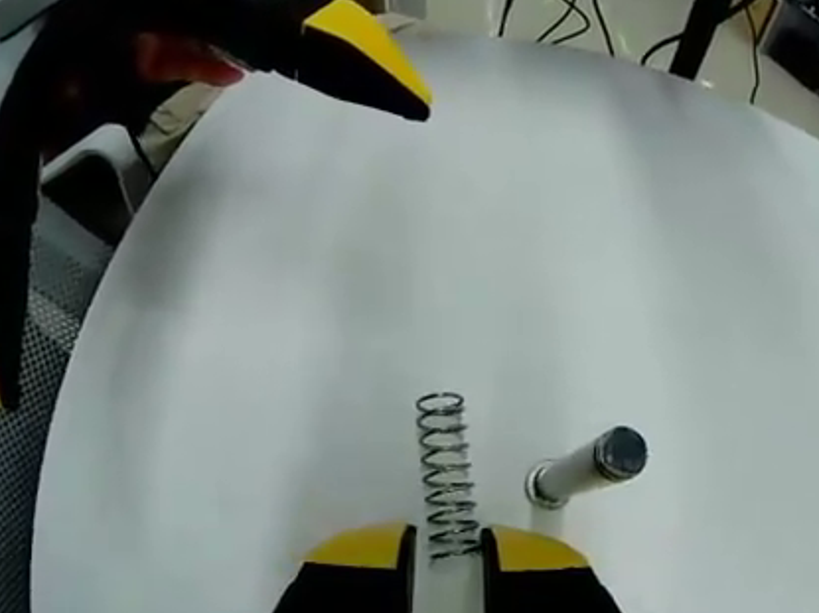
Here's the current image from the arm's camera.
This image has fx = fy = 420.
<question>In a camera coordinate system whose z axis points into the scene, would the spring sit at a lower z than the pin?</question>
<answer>No</answer>
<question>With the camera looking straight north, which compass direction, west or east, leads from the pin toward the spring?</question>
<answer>West</answer>
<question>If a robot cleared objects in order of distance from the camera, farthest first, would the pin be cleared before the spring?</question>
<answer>No</answer>
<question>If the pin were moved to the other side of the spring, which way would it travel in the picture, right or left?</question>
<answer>Left</answer>
